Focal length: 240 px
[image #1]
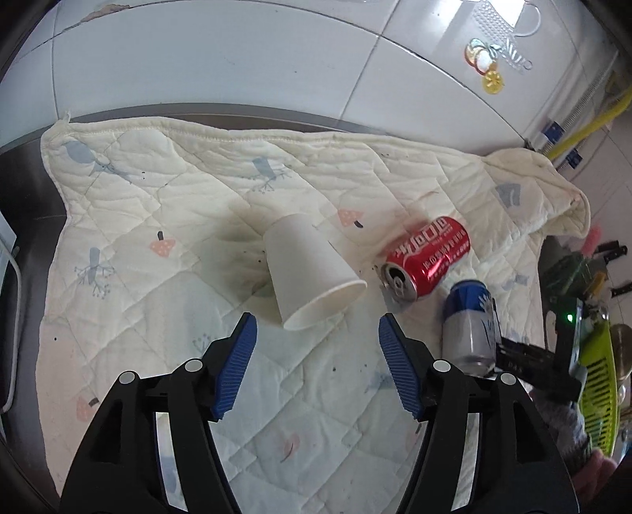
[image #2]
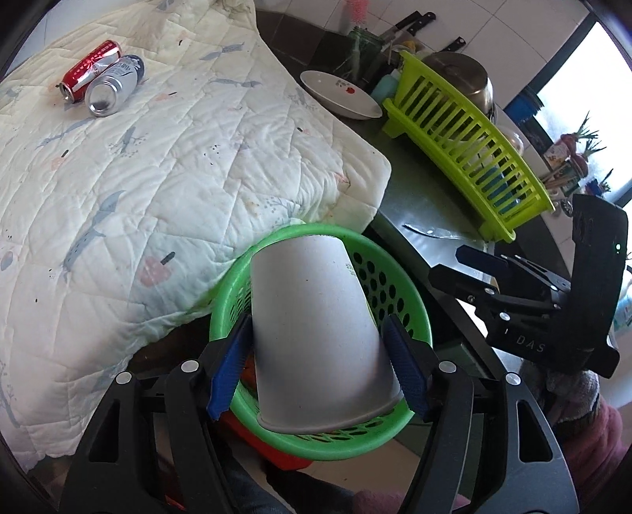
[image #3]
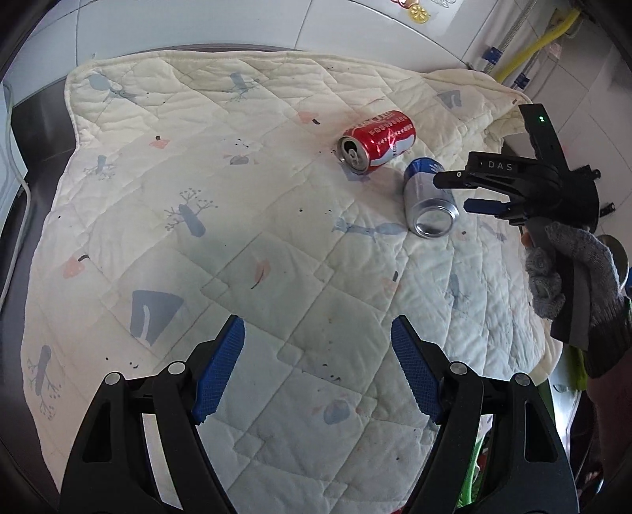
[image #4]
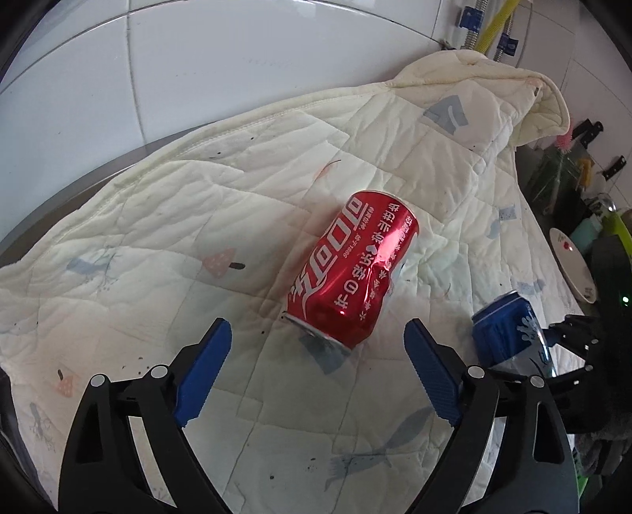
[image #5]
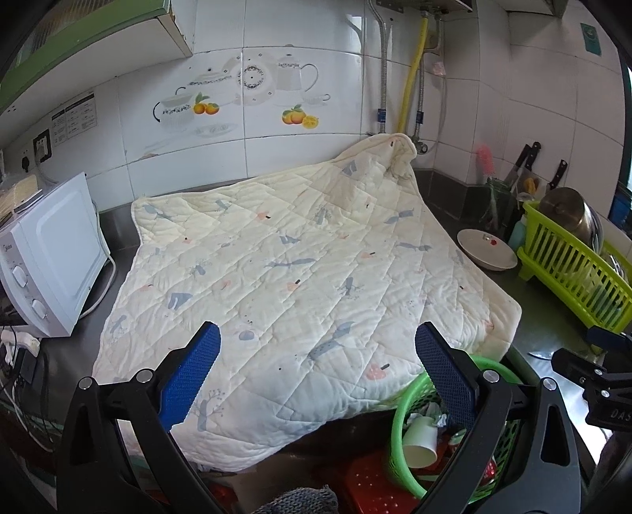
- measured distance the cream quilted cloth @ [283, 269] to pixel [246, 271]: 7.5 centimeters.
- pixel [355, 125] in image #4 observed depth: 19.8 centimeters.
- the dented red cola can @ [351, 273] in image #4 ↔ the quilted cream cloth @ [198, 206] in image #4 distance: 11.8 centimeters.
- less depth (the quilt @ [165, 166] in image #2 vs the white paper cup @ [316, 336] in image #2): The white paper cup.
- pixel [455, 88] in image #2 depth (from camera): 29.7 centimeters.
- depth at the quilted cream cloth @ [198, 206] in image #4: 16.0 centimeters.
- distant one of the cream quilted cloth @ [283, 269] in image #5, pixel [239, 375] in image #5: The cream quilted cloth @ [283, 269] in image #5.
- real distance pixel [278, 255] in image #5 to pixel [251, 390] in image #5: 29.2 centimeters.
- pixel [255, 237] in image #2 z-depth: 22.6 centimeters.
